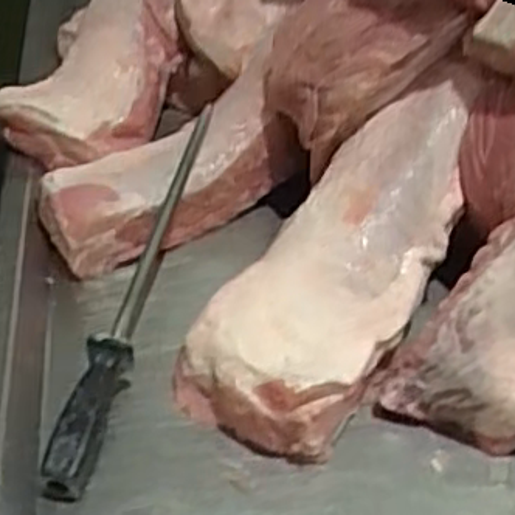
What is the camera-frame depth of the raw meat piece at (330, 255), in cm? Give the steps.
Edge pixels: (449, 81), (215, 425)
Physical size across the line of sight ≈ 32.6 cm
Apparent size = √((449 - 215)² + (425 - 81)²) = 416 px
Focal length ≈ 980 px
Depth = focal length × physical size / apparent size = 980 × 32.6 / 416 = 76.8 cm
